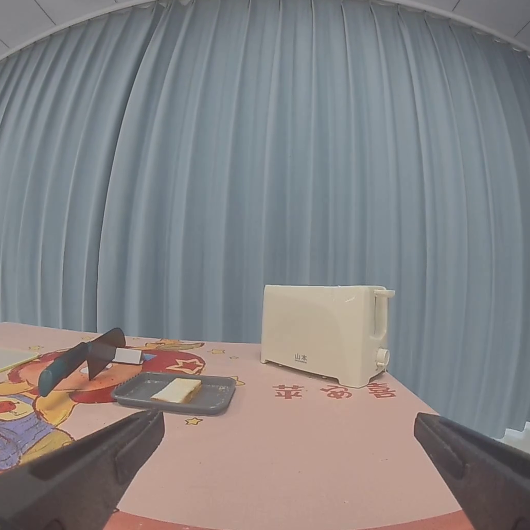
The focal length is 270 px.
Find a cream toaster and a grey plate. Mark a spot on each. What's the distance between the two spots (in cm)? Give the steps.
Cream toaster: pixel (330, 332), depth ≈ 43.0 cm
Grey plate: pixel (210, 401), depth ≈ 32.9 cm
Offset in the image plane ≈ 18.6 cm
Depth offset = 43.0 − 32.9 = 10.1 cm
Total distance = √(offset in the image plane² + depth offset²) = √(18.6² + 10.1²) = 21.2 cm
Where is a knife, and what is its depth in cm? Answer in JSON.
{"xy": [97, 354], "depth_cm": 37.7}
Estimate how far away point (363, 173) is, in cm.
123.5
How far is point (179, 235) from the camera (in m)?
1.190
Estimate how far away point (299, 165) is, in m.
1.219
